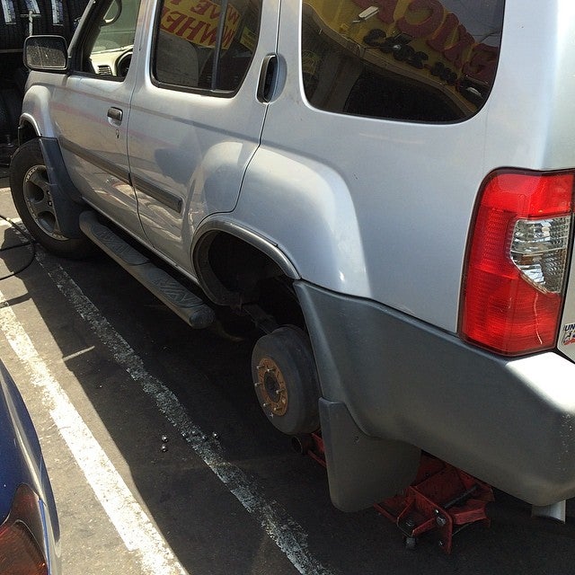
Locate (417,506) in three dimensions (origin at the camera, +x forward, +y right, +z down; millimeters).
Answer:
(2262, 477, 804)

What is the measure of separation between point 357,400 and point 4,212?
5.18 m

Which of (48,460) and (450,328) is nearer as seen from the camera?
(450,328)

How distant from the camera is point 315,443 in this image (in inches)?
101

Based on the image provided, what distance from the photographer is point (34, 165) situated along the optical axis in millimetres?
4348

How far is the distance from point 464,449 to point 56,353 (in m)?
2.71

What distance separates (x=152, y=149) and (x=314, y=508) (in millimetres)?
1685

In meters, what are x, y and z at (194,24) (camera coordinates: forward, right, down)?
(2.58, -0.39, -1.10)

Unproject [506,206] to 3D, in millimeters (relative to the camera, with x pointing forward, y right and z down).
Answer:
(1397, 497, -185)

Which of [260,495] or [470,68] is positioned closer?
[470,68]

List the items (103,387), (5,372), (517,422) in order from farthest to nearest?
(103,387) → (5,372) → (517,422)

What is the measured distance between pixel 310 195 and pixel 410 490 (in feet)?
3.80

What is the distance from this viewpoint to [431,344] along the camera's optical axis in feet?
5.24

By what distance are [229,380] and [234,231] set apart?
140 centimetres

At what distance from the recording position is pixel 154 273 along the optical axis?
3205 mm

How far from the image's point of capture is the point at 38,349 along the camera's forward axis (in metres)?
3.69

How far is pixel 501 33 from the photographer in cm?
140

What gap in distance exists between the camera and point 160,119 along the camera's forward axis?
2654mm

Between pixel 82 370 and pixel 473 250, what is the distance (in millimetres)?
2619

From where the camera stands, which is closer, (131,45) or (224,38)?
(224,38)

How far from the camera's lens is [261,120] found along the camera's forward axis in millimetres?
2088

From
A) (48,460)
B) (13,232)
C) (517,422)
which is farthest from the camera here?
(13,232)

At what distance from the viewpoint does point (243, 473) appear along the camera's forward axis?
2701mm
